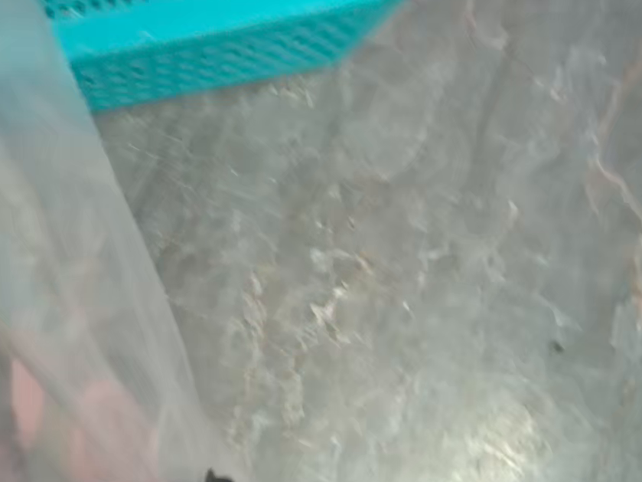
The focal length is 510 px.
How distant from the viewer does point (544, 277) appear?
0.283 m

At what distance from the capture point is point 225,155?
0.265 metres

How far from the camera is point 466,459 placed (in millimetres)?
252

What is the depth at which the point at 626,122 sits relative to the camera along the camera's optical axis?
1.038 feet

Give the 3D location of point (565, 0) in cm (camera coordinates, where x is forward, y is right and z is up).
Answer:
(33.2, 13.1, 12.8)

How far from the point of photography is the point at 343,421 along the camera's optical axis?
0.802 ft

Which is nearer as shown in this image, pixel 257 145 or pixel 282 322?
pixel 282 322

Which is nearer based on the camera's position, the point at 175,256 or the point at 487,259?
the point at 175,256

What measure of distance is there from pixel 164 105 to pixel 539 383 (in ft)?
0.718

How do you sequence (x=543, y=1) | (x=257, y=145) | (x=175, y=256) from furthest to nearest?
(x=543, y=1), (x=257, y=145), (x=175, y=256)

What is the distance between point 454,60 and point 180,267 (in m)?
0.183

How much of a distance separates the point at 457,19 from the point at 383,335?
17.4 cm

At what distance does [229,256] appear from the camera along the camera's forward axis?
25.2 centimetres

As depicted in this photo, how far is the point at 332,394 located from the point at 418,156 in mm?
122

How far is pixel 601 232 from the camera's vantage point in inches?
11.63

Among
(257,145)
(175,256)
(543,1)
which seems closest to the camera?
(175,256)

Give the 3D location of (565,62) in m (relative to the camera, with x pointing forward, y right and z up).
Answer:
(0.320, 0.126, 0.091)

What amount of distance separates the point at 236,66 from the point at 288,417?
0.157 meters

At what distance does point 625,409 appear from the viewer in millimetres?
274

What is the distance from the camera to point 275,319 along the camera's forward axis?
24.9 centimetres

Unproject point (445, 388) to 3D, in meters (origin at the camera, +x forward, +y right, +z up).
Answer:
(0.258, 0.052, -0.062)

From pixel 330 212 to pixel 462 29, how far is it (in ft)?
0.423

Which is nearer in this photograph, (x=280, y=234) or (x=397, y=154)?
(x=280, y=234)
